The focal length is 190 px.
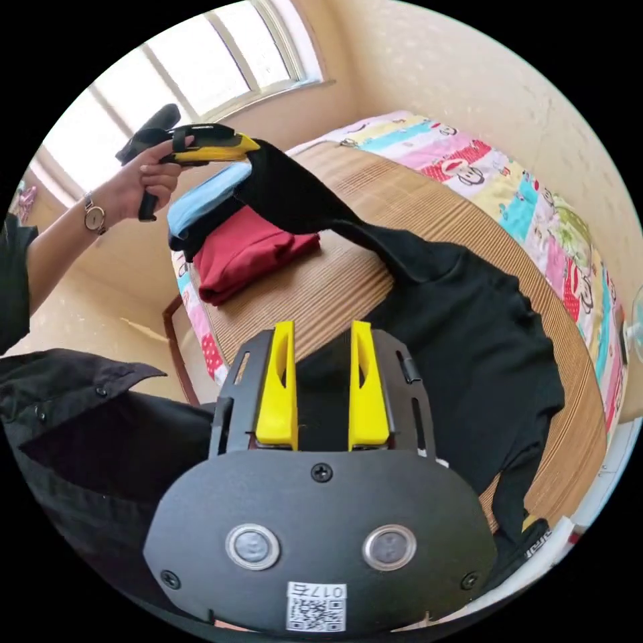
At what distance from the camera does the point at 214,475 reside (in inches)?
1.60

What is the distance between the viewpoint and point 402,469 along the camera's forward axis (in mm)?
43

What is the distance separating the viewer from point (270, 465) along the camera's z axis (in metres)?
0.04

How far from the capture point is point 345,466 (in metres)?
0.04

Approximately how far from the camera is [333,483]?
4.1 cm

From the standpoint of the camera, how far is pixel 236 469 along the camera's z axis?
0.04 metres

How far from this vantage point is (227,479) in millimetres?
40

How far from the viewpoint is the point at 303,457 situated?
0.05 m
